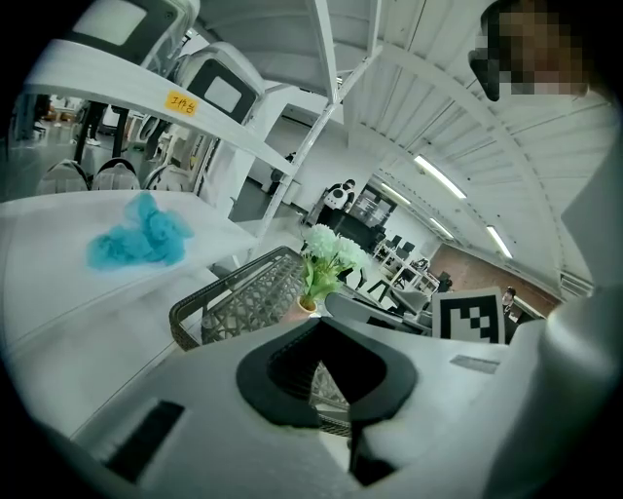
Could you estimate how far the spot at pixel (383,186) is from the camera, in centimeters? 421.3 cm
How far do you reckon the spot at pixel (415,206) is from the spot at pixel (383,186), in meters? 1.268 m
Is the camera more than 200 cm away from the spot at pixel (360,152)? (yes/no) yes
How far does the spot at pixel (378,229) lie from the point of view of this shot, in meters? 3.767 m
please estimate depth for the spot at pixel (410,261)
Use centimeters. 365.0 cm
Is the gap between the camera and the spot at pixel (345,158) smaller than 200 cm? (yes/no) no
